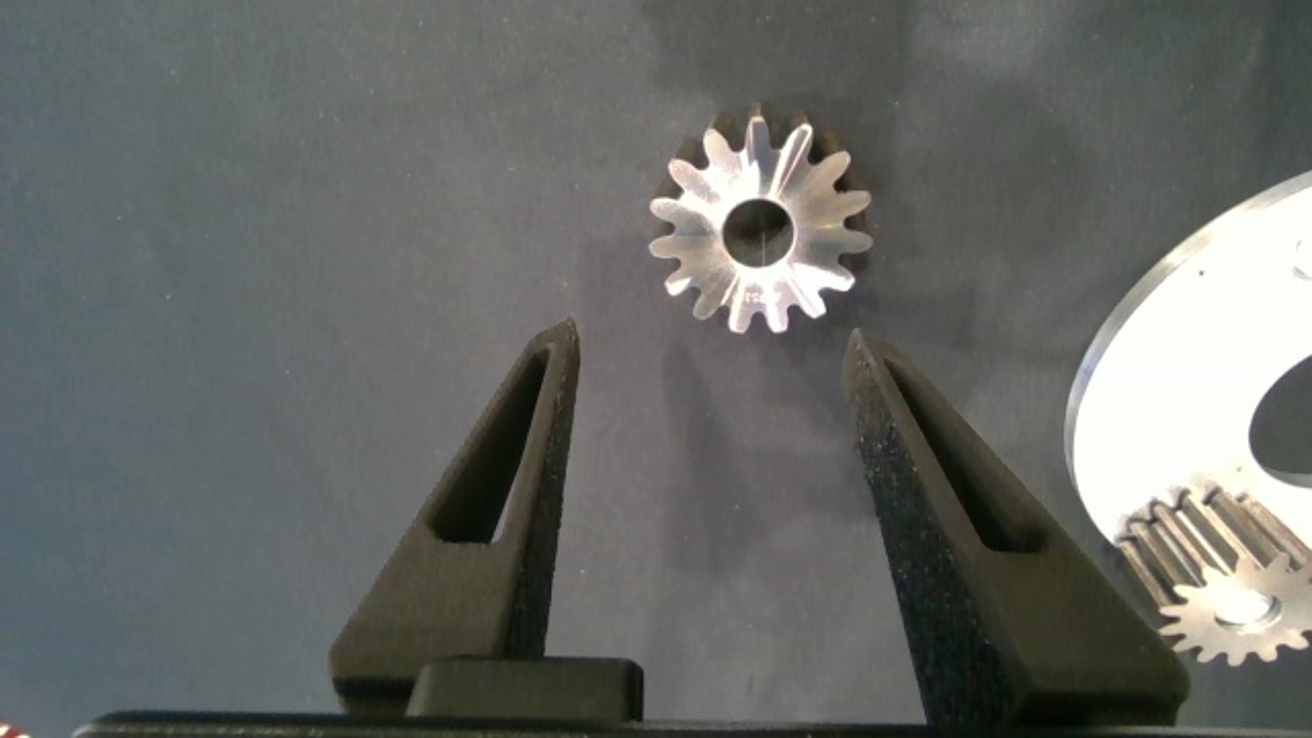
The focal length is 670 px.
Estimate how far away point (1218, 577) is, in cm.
17.1
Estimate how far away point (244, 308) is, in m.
0.21
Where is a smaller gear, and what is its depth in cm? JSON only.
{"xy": [1241, 616], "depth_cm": 17.6}
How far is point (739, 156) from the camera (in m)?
0.14
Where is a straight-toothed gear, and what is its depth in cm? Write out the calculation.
Location: (759, 242)
Endpoints: (723, 136), (794, 304)
Apparent size = √((794 - 723)² + (304 - 136)²) = 182 px
Real size ≈ 4.1 cm
Depth = focal length × real size / apparent size = 670 × 4.1 / 182 = 15.1 cm
